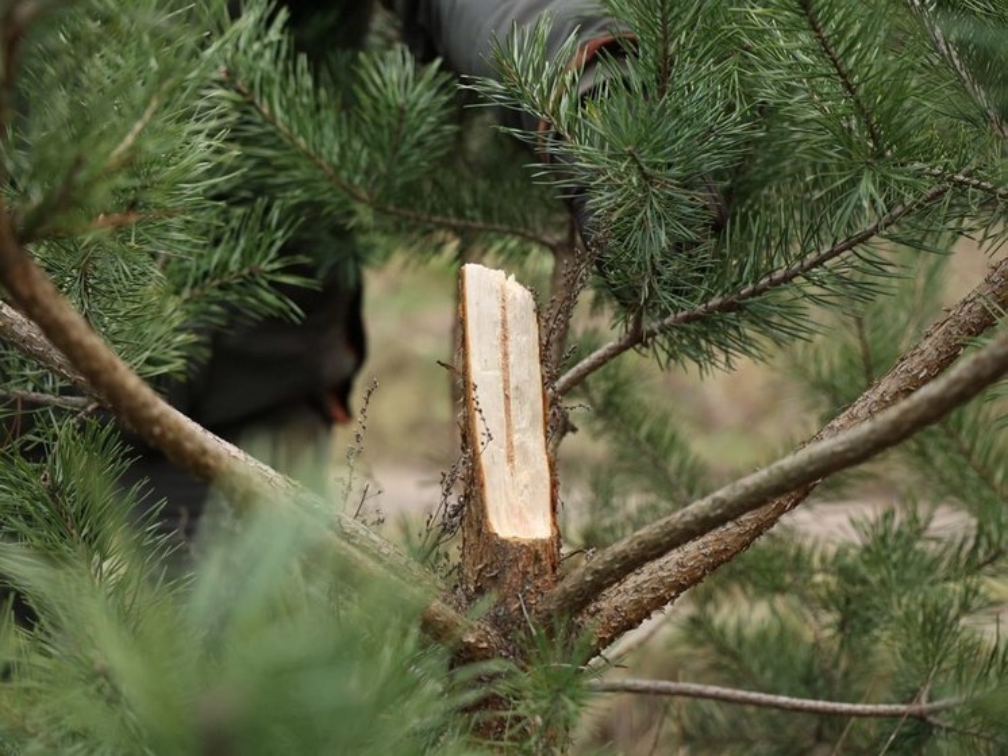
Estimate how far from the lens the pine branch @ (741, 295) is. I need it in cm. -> about 88.9 cm
